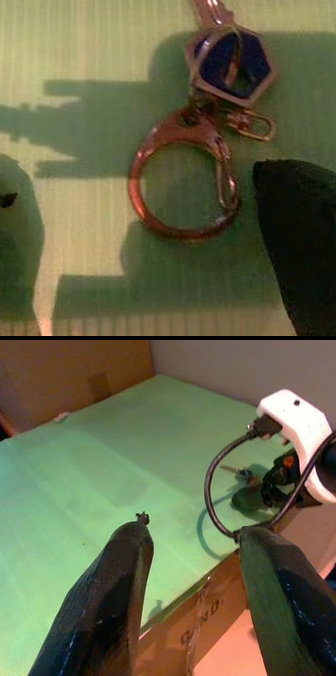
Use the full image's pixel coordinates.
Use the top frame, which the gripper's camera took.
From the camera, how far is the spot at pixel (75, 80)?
about 110 mm
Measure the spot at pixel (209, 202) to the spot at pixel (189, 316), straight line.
about 24 mm
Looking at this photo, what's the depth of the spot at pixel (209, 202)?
about 109 mm
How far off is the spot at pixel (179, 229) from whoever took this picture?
about 106 mm
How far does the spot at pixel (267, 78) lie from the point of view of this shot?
about 111 mm
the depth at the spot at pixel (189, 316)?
about 103 mm
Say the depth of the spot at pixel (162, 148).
about 110 mm
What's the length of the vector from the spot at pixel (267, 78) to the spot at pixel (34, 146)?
about 55 mm
